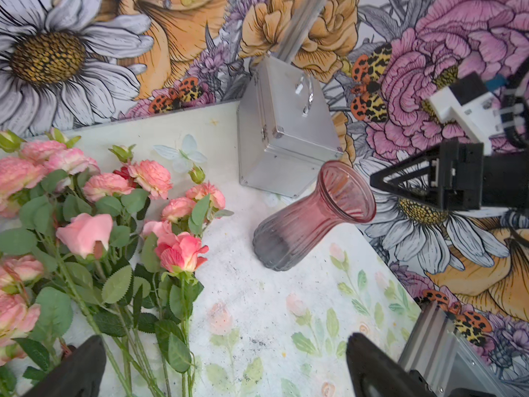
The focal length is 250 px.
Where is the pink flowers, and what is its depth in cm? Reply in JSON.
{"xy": [83, 234], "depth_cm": 30.6}
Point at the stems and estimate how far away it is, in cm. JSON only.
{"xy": [150, 381], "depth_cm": 30.9}
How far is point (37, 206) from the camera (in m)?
0.32
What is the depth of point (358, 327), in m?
0.51
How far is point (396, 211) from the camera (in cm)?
63.9
